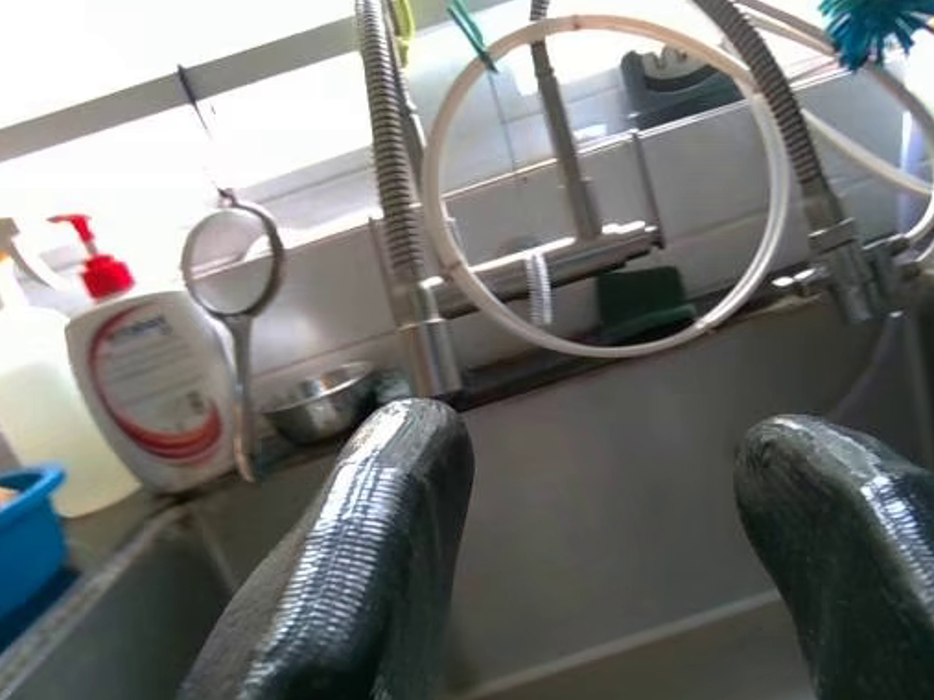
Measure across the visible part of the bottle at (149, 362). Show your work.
True span ≈ 18.9 cm
Edges: (84, 216), (202, 482)
Span in pixels = √((202 - 84)² + (482 - 216)²) = 291 px
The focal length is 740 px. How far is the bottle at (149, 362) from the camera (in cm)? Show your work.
Depth = focal length · true span / span in pixels = 740 · 18.9 / 291 = 48.1 cm
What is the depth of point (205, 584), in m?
0.49
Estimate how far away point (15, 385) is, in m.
0.49
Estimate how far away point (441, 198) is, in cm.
48.0
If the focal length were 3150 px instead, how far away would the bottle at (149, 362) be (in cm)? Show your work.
Depth = focal length · true span / span in pixels = 3150 · 18.9 / 291 = 204.6 cm
